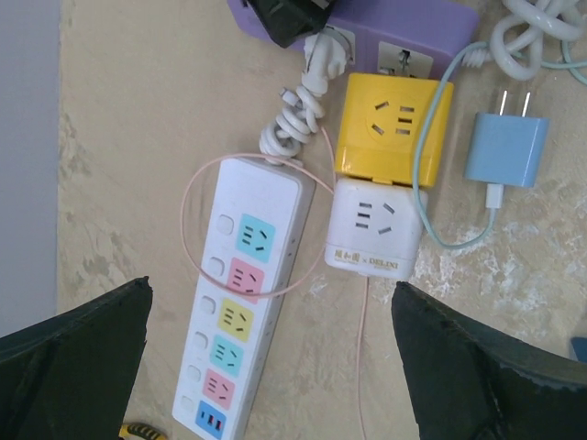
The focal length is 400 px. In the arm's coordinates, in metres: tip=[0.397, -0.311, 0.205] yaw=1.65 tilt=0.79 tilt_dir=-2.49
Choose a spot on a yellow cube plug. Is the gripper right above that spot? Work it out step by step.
Yellow cube plug: pixel (388, 100)
Going straight down, the gripper lands at: (364, 230)
Error right in the picture: about 0.010 m
Error up in the picture: about 0.077 m
Picture right, in the arm's axes = (cos(yaw), sin(yaw)) = (cos(1.65), sin(1.65)) = (-0.079, 0.997)
Picture up, in the arm's axes = (-sin(yaw), cos(yaw)) = (-0.997, -0.079)
Move = error right * picture right + error up * picture up = 0.010 * (-0.079, 0.997) + 0.077 * (-0.997, -0.079) = (-0.078, 0.004) m
New position = tip + move = (0.397, -0.311) + (-0.078, 0.004) = (0.319, -0.307) m
Distance to move = sqrt((-0.078)^2 + 0.004^2) = 0.078 m
Lined up (within 0.02 m)? 0.078 >= 0.02, so no
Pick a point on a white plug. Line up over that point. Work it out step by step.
White plug: pixel (374, 229)
Going straight down, the gripper lands at: (364, 230)
Error right in the picture: about 0.005 m
Error up in the picture: about 0.002 m
Picture right, in the arm's axes = (cos(yaw), sin(yaw)) = (cos(1.65), sin(1.65)) = (-0.079, 0.997)
Picture up, in the arm's axes = (-sin(yaw), cos(yaw)) = (-0.997, -0.079)
Move = error right * picture right + error up * picture up = 0.005 * (-0.079, 0.997) + 0.002 * (-0.997, -0.079) = (-0.002, 0.005) m
New position = tip + move = (0.397, -0.311) + (-0.002, 0.005) = (0.395, -0.306) m
Distance to move = sqrt((-0.002)^2 + 0.005^2) = 0.005 m
Lined up before the move (within 0.02 m)? 0.005 < 0.02, so yes
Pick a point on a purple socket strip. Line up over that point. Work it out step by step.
Purple socket strip: pixel (428, 27)
Going straight down, the gripper lands at: (364, 230)
Error right in the picture: about 0.027 m
Error up in the picture: about 0.118 m
Picture right, in the arm's axes = (cos(yaw), sin(yaw)) = (cos(1.65), sin(1.65)) = (-0.079, 0.997)
Picture up, in the arm's axes = (-sin(yaw), cos(yaw)) = (-0.997, -0.079)
Move = error right * picture right + error up * picture up = 0.027 * (-0.079, 0.997) + 0.118 * (-0.997, -0.079) = (-0.120, 0.018) m
New position = tip + move = (0.397, -0.311) + (-0.120, 0.018) = (0.277, -0.293) m
Distance to move = sqrt((-0.120)^2 + 0.018^2) = 0.121 m
Lined up before the move (within 0.02 m)? 0.121 >= 0.02, so no
